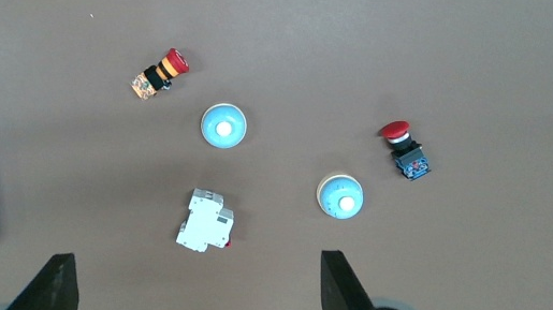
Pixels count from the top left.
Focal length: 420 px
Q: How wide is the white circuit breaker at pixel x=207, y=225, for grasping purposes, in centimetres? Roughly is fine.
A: approx. 6cm
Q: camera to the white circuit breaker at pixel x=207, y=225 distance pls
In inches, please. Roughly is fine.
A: approx. 23in
